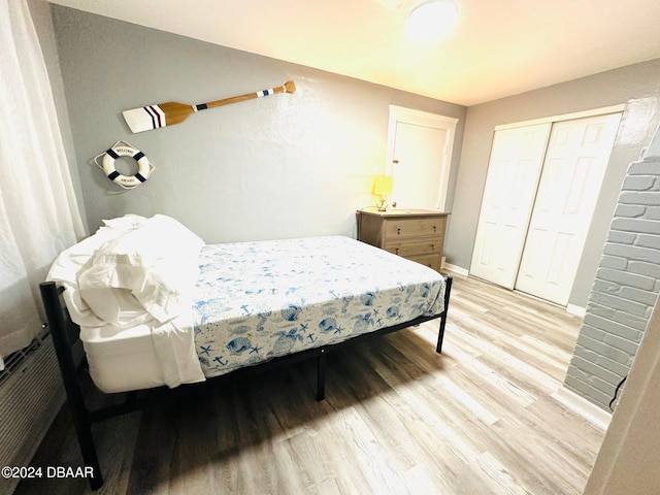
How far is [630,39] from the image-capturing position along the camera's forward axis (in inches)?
72.1

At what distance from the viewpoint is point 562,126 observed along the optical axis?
2.70 meters

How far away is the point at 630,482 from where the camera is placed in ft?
1.37

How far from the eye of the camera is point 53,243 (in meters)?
1.36

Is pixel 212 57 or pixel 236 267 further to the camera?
pixel 212 57

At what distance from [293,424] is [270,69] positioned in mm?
2844

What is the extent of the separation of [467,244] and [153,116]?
13.0ft

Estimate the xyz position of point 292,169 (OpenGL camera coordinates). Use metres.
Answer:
(-0.40, 0.82, -2.67)

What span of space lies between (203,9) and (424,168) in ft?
9.39

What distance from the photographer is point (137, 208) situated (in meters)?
2.13

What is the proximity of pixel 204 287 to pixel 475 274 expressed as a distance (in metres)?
3.61

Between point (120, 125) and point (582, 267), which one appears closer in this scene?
point (120, 125)

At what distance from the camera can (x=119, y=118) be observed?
1972 mm

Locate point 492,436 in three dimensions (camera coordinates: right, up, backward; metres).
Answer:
(0.85, -0.99, -1.32)

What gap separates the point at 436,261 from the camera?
3.09 m

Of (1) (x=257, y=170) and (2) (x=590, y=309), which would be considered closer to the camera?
(2) (x=590, y=309)

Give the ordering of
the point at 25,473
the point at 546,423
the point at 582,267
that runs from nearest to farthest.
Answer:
the point at 25,473 → the point at 546,423 → the point at 582,267

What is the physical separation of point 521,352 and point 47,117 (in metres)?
3.58

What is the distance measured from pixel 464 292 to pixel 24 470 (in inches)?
143

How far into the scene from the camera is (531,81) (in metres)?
2.64

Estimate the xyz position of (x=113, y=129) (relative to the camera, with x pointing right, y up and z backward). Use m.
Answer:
(-1.69, 0.92, -1.97)

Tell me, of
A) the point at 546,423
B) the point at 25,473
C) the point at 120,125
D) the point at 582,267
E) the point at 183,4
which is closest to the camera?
the point at 25,473

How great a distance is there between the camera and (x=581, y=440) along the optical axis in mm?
1312
